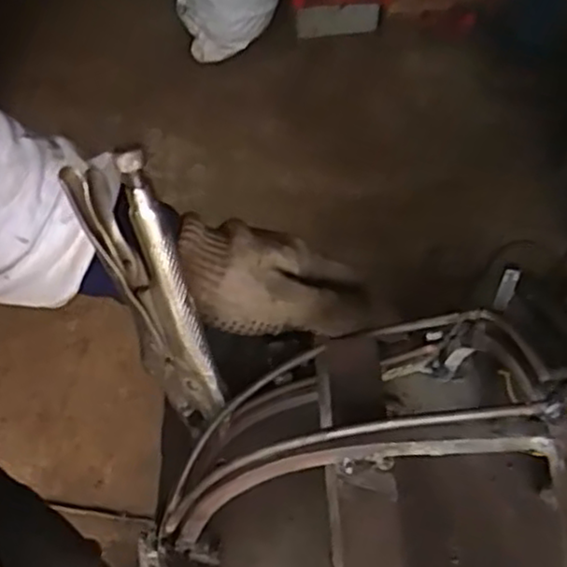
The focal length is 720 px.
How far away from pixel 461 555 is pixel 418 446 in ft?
0.365

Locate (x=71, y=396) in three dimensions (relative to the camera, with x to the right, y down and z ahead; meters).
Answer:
(-0.446, 0.239, 1.504)

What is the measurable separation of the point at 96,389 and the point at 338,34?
1.271 meters

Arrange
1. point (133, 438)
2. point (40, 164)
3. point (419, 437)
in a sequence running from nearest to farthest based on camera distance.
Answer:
point (419, 437) → point (40, 164) → point (133, 438)

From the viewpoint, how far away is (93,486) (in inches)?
49.14

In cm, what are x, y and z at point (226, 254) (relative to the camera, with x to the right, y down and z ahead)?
(-3.2, -1.6, 41.4)

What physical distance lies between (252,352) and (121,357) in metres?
1.098

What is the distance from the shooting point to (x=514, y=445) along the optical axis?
31.1 cm

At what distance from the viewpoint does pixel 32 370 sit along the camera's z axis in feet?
5.053

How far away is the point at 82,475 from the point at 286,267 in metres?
0.977

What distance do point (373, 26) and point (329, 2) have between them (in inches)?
5.78

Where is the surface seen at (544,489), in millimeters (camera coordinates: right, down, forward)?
(151, 119, 405)

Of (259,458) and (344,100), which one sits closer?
(259,458)

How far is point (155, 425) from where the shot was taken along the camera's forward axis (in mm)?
1459

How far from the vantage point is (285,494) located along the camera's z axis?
1.318 ft

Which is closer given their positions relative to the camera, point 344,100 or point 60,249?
point 60,249

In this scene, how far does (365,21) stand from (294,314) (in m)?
1.892

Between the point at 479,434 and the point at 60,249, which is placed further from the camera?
the point at 60,249

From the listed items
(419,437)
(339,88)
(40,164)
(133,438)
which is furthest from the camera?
(339,88)

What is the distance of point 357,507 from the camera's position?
0.994 feet

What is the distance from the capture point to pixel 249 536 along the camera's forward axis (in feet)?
1.272

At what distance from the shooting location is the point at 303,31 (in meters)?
2.162

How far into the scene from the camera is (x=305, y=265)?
43.7cm
